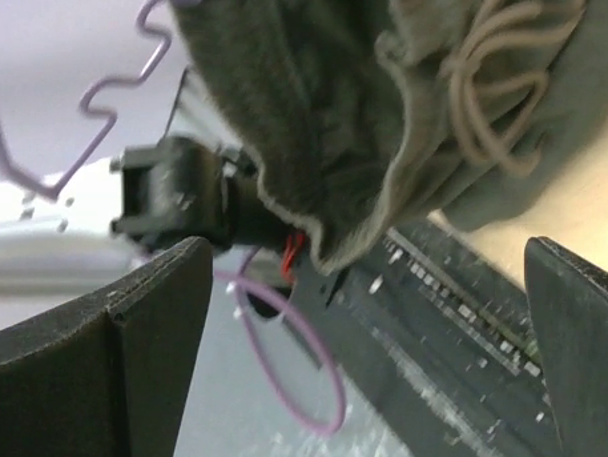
1. Judging by the camera view, is the beige drawstring at 466,93 within 29 cm of the gripper's fingertips, straight-line?
yes
2. To get to the shorts at 439,21, does the beige drawstring at 466,93 need to travel up or down in the frame?
up
3. which way should the gripper go, right or left, to line up with the shorts at 439,21?
right
